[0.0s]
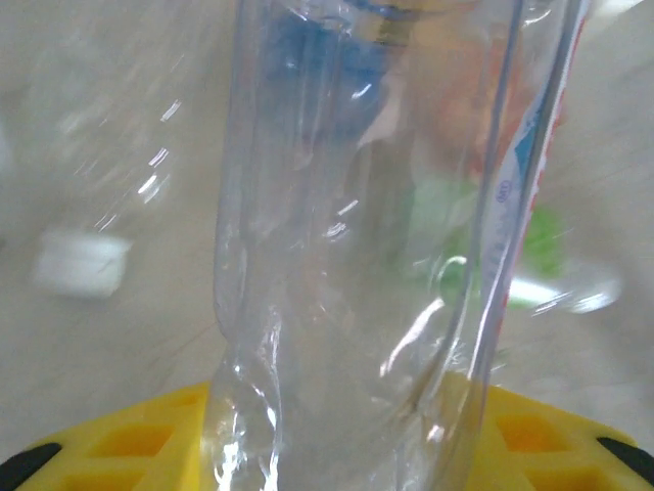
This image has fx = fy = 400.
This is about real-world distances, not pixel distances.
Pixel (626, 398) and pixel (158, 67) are 37 cm apart.
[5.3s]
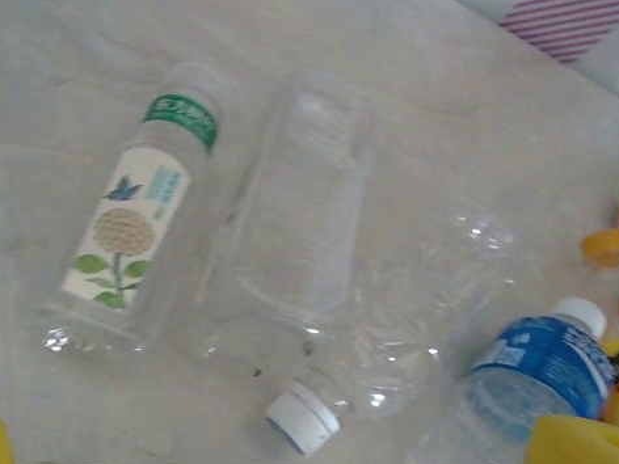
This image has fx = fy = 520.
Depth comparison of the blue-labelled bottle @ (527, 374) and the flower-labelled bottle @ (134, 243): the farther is the blue-labelled bottle.
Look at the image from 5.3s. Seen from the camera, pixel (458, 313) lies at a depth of 26 cm.
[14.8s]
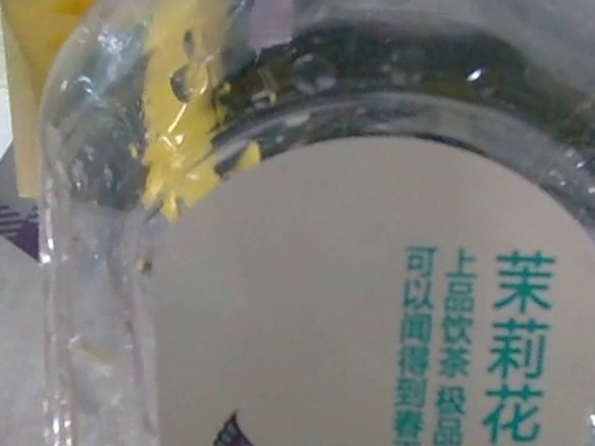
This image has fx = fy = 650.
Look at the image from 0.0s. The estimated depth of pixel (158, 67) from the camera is 21 cm.
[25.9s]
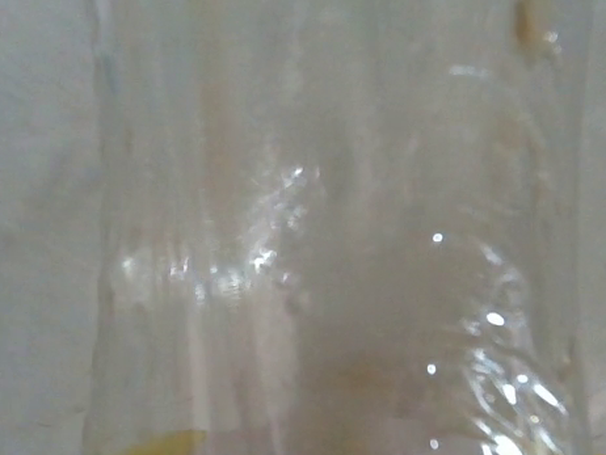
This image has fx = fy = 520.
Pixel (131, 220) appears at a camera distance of 14 cm.
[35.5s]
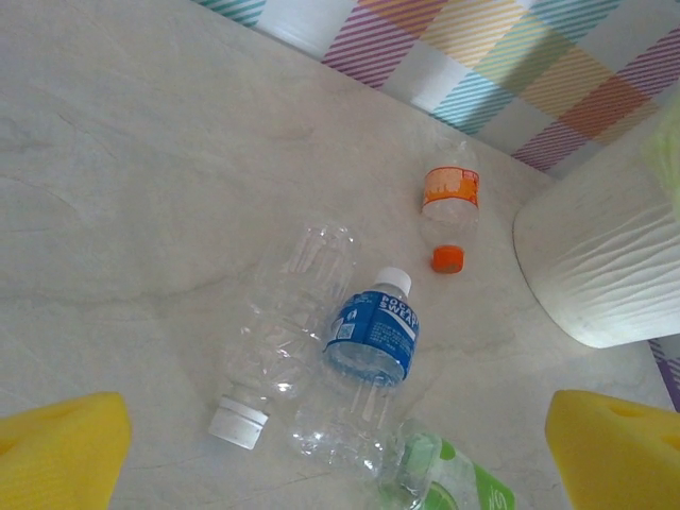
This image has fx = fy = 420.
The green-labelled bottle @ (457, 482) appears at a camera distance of 27 cm.
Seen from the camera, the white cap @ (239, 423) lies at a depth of 24 cm.
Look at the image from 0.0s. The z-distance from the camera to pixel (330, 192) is 23 cm.
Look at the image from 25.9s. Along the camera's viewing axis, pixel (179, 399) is 13 cm out.
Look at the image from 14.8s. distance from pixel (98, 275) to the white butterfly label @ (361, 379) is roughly 3 cm
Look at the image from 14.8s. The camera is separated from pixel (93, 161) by 6 cm.
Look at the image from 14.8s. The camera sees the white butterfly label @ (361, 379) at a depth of 5 cm.
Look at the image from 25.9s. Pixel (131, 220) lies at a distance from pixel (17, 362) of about 5 cm.
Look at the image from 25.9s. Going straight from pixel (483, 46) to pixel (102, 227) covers 11 cm.
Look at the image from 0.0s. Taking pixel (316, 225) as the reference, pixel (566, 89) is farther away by 11 cm.
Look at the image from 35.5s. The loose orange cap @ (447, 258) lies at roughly 42 cm from the camera.
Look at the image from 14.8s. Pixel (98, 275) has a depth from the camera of 6 cm.
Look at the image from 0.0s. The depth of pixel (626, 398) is 28 cm.
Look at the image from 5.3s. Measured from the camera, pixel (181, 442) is 24 cm away.
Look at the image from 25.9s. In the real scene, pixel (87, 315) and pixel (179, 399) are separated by 3 cm, point to point.
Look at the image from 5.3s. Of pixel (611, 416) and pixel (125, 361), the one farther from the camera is pixel (611, 416).
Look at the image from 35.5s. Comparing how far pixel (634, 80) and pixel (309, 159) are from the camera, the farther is pixel (634, 80).
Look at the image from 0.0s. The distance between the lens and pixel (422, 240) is 24 cm.
